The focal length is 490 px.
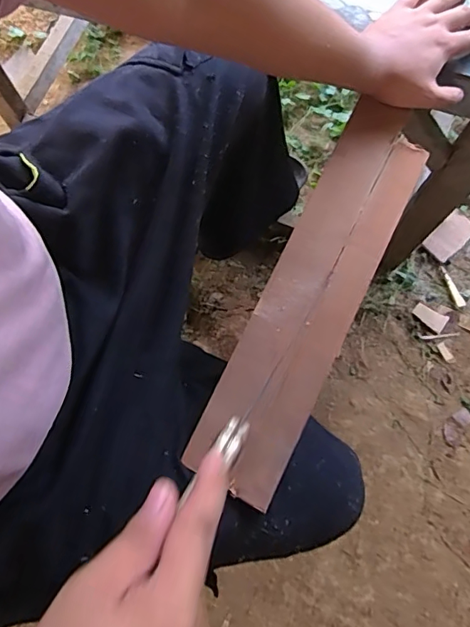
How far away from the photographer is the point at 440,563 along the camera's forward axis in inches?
37.35

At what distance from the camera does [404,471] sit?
981mm

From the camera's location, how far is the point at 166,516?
0.279m

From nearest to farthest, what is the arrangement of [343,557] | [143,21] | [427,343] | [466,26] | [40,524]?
[143,21] < [40,524] < [466,26] < [343,557] < [427,343]

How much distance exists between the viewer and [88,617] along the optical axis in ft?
0.759

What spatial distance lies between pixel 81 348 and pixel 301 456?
0.257 m

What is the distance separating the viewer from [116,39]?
45.98 inches

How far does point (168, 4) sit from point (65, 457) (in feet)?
1.333

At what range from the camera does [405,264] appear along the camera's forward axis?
106.7 cm

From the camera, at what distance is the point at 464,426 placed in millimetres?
1001

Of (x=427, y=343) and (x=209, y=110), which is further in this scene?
(x=427, y=343)

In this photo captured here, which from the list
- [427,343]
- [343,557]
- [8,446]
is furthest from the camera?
[427,343]

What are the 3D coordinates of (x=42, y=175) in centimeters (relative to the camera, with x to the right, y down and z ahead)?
(-19.8, -14.2, 47.3)

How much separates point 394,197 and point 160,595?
1.410ft

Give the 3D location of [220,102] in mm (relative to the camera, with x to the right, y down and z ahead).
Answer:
(-16, -239, 525)

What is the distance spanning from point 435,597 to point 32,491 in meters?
0.775

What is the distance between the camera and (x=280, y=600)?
0.940 meters

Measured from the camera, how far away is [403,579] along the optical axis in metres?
0.942

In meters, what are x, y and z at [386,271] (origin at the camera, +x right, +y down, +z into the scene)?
(0.319, -0.097, 1.064)

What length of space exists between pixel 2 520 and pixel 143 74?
0.457m

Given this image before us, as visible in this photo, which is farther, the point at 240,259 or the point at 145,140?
the point at 240,259

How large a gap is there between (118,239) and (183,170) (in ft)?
0.345

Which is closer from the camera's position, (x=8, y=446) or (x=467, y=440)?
(x=8, y=446)
